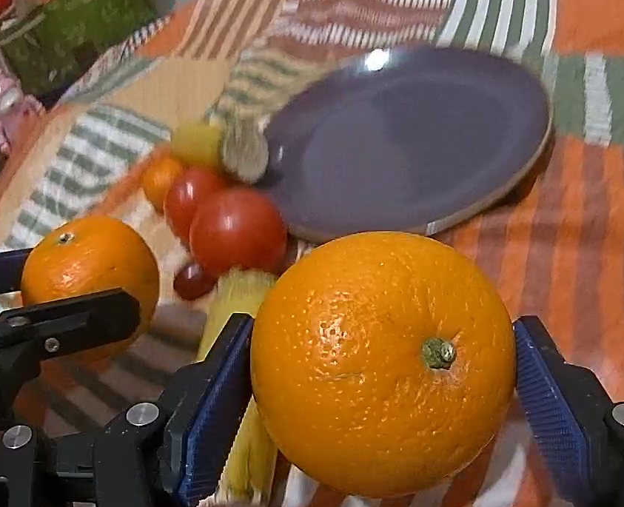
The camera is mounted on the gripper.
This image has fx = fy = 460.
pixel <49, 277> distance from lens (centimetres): 15.4
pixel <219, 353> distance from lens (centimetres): 10.1
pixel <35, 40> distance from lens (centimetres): 121.3
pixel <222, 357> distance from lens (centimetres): 10.0
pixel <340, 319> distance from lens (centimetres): 9.6
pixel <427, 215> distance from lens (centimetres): 21.7
